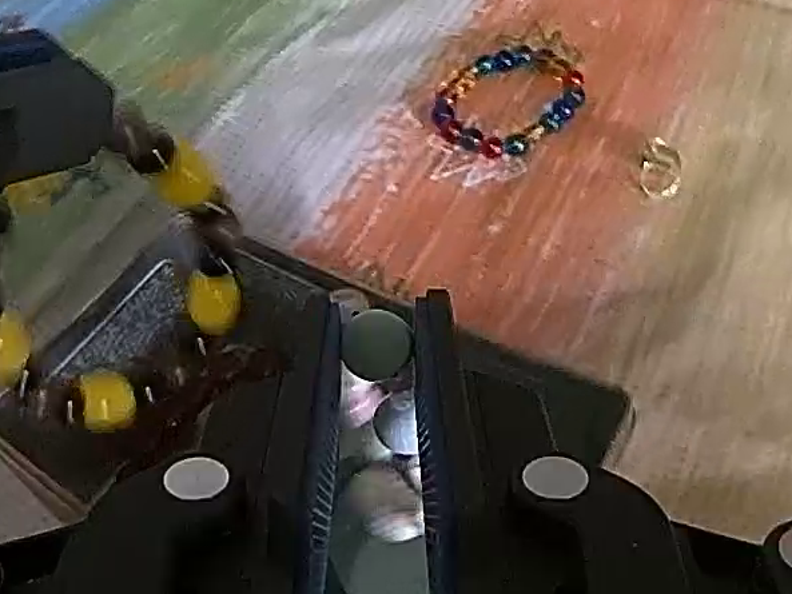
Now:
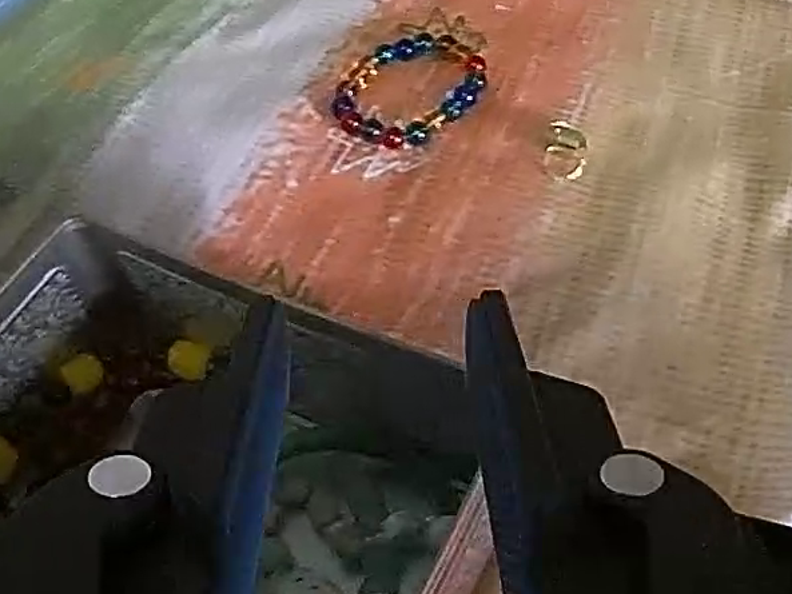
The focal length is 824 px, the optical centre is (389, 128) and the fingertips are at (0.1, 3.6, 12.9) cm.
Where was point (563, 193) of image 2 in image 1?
[657, 209]
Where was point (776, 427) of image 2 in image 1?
out of view
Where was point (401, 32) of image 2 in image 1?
[499, 44]
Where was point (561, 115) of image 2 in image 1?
[656, 133]
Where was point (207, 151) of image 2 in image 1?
[305, 153]
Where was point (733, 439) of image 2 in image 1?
out of view
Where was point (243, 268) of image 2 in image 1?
[344, 269]
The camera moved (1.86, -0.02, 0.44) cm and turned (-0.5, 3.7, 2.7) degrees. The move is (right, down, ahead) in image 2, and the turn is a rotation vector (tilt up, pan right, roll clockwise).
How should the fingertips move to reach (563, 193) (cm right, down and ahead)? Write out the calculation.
In image 1: (657, 209)
Lens distortion: too large to triangulate
Estimated depth ≈ 30.0 cm
Right of the camera ≈ 6.5 cm
Down from the camera ≈ 2.4 cm
Offset = (right, down, depth) − fingertips = (6.5, 2.4, 30.0) − (0.1, 3.6, 12.9) = (6.4, -1.2, 17.1) cm
Between the fingers? no
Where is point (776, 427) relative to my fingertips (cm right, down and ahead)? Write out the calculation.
In image 1: out of view, so can't triangulate
Estimated depth ≈ 21.9 cm
Right of the camera ≈ 11.8 cm
Down from the camera ≈ 9.1 cm
Offset = (right, down, depth) − fingertips = (11.8, 9.1, 21.9) − (0.1, 3.6, 12.9) = (11.7, 5.5, 9.0) cm
Between the fingers? no
